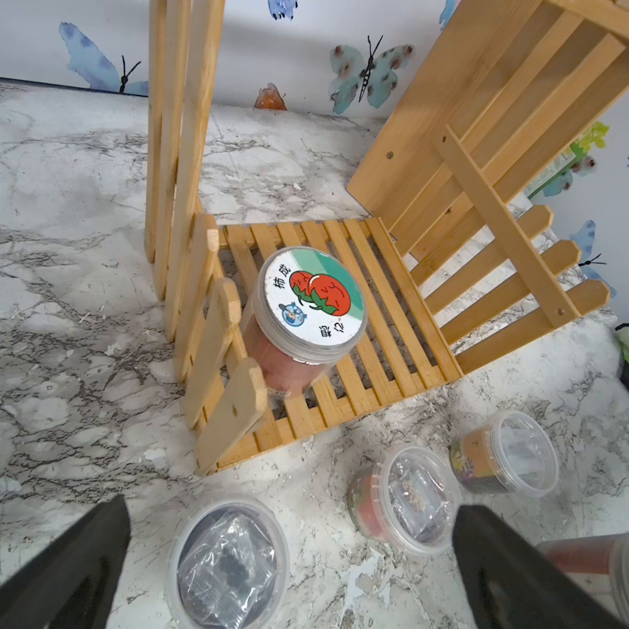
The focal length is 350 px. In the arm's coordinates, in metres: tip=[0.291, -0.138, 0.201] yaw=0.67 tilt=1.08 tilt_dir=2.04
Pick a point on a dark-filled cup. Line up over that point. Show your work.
Dark-filled cup: at (228, 562)
Going straight down, the gripper lands at: (210, 544)
Error right in the picture ≈ 0.011 m
Error up in the picture ≈ -0.007 m
Picture right, in the arm's axes = (cos(yaw), sin(yaw)) = (cos(0.67), sin(0.67)) = (0.784, 0.621)
Picture up, in the arm's axes = (-sin(yaw), cos(yaw)) = (-0.621, 0.784)
Move = error right * picture right + error up * picture up = 0.011 * (0.784, 0.621) + (-0.007) * (-0.621, 0.784) = (0.013, 0.001) m
New position = tip + move = (0.291, -0.138) + (0.013, 0.001) = (0.304, -0.137) m
Length of the move = sqrt(0.013^2 + 0.001^2) = 0.013 m
Lined up already (within 0.02 m)? 0.013 < 0.02, so yes
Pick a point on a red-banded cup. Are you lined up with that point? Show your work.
Red-banded cup: at (401, 501)
Going straight down, the gripper lands at: (210, 544)
Error right in the picture ≈ 0.132 m
Error up in the picture ≈ 0.026 m
Picture right, in the arm's axes = (cos(yaw), sin(yaw)) = (cos(0.67), sin(0.67)) = (0.784, 0.621)
Picture up, in the arm's axes = (-sin(yaw), cos(yaw)) = (-0.621, 0.784)
Move = error right * picture right + error up * picture up = 0.132 * (0.784, 0.621) + 0.026 * (-0.621, 0.784) = (0.087, 0.102) m
New position = tip + move = (0.291, -0.138) + (0.087, 0.102) = (0.378, -0.036) m
Length of the move = sqrt(0.087^2 + 0.102^2) = 0.134 m
Lined up (within 0.02 m)? 0.134 >= 0.02, so no
